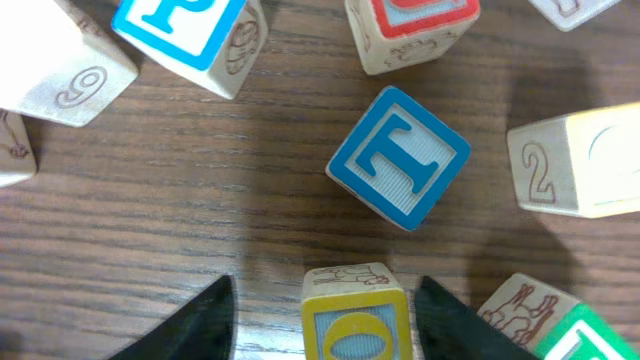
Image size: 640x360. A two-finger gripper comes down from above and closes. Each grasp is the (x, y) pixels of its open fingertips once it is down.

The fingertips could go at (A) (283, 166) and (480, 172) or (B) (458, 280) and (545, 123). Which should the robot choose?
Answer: A

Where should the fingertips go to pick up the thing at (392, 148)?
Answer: [[321, 116], [442, 209]]

